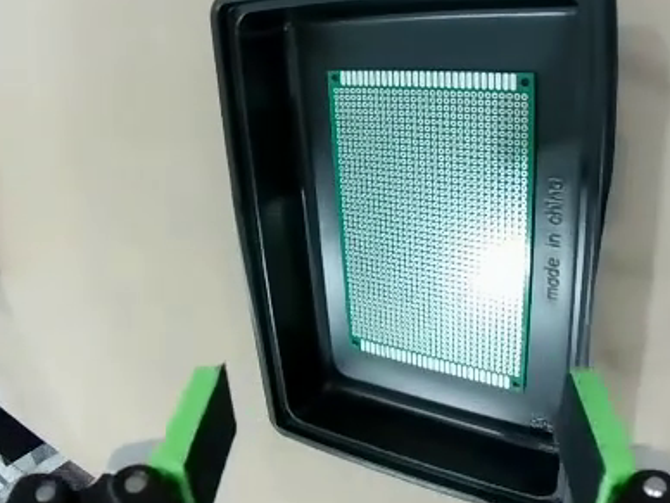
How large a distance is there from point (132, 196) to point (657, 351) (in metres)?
0.273

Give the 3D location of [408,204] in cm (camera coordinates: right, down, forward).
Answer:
(2.7, -1.7, 22.8)

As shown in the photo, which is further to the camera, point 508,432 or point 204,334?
point 204,334

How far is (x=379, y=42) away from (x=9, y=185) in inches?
13.55

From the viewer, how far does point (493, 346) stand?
22.9 cm

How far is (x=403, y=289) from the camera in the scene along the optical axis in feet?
0.800

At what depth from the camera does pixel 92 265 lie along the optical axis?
15.26 inches

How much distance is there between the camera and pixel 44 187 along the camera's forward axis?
39.4 centimetres

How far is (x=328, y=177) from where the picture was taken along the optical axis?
244 mm

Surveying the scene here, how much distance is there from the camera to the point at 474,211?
0.213 metres

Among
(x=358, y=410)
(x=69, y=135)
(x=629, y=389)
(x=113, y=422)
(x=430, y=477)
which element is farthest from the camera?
(x=113, y=422)

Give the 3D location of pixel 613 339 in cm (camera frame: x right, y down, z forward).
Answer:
(9.7, 3.2, 20.0)

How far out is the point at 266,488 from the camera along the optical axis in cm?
36.3

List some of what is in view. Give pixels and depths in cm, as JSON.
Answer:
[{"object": "tray-held BCB", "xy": [441, 225], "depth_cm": 22.3}]

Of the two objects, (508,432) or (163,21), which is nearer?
(508,432)

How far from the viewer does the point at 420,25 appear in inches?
7.78

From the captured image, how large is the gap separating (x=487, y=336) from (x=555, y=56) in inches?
4.22
